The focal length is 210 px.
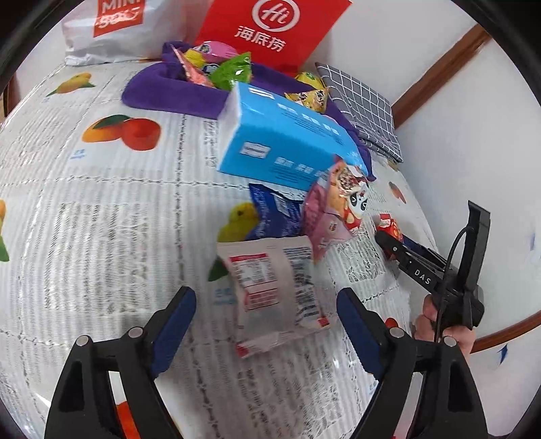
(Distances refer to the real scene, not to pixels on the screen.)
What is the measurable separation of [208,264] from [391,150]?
574 millimetres

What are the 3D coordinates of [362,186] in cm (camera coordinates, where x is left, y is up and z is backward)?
(-8.0, 4.0, -15.7)

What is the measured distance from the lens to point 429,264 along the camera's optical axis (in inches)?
7.05

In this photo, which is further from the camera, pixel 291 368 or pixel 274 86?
pixel 274 86

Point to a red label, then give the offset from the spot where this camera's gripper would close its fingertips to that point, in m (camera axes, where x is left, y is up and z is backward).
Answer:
(274, 290), offset (-0.005, 0.002, 0.012)

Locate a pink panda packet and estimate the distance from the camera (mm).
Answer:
(338,209), 149 mm

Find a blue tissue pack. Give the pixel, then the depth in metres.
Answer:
(287, 142), 0.158 metres

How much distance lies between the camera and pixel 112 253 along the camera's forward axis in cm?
10.3

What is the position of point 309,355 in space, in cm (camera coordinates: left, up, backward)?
(-3.2, -9.0, -13.3)

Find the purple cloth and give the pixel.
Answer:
(176, 91)

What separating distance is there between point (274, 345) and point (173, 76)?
300mm

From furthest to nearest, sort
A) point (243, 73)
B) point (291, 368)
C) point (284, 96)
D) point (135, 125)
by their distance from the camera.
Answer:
point (284, 96)
point (243, 73)
point (135, 125)
point (291, 368)

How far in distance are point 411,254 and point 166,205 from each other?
249 mm

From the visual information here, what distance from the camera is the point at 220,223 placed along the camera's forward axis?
15.2 cm

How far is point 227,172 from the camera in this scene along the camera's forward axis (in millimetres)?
175

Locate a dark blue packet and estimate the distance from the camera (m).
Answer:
(274, 216), 0.151 m

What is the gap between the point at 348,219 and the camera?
15.6 cm

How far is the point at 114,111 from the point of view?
14.6 centimetres

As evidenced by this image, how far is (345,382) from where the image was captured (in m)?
0.133

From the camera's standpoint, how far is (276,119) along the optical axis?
15.3 cm

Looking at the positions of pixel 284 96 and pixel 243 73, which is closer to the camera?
pixel 243 73

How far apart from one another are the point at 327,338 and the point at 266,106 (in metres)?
0.201
